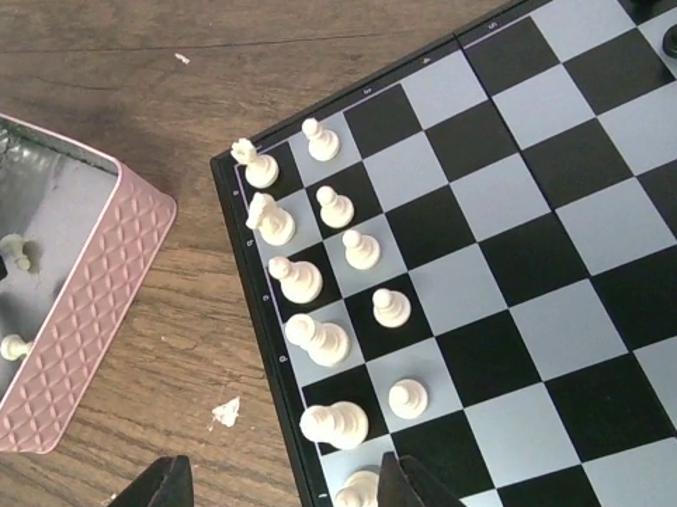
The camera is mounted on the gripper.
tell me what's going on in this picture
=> a chessboard is lying at an angle on a wooden table, with white pieces lined up along one edge. a pink container sits off to the left, and dark gripper fingers poke in at the bottom.
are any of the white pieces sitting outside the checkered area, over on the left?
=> yes, a couple of them are lying in the container on the left.
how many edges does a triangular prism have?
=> nine edges
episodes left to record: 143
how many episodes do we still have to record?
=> there are 143 episodes left to record.
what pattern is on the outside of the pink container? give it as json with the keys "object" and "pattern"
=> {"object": "pink container", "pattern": "quilted diamonds"}
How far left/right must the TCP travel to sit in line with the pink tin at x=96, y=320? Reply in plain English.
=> Measured left/right from the fingertips, the pink tin at x=96, y=320 sits 0.104m to the left.
